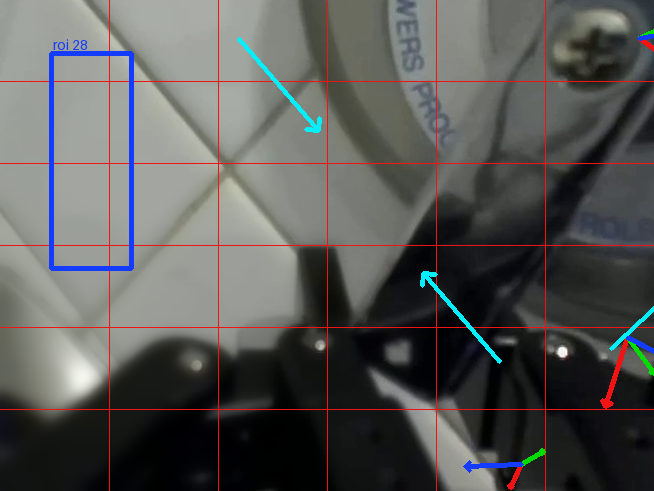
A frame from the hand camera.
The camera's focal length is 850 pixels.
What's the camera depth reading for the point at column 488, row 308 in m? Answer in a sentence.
I'd estimate 0.133 m.

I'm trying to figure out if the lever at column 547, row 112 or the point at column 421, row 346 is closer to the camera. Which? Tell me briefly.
The lever at column 547, row 112, it seems.

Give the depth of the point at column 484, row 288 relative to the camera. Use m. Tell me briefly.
Looks like 0.132 m.

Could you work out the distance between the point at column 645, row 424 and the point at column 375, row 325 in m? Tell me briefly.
Looks like 0.045 m.

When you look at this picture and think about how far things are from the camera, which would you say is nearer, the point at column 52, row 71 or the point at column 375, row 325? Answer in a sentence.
It looks like the point at column 375, row 325 is nearer.

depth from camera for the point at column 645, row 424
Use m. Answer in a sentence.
The depth is 0.106 m.

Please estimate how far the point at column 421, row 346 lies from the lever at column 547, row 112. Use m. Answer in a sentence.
It's about 0.042 m.

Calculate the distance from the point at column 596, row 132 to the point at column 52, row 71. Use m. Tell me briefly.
About 0.155 m.

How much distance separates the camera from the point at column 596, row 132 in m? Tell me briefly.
0.117 m or so.

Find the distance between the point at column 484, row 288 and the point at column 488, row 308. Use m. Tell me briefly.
About 0.004 m, straight-line.

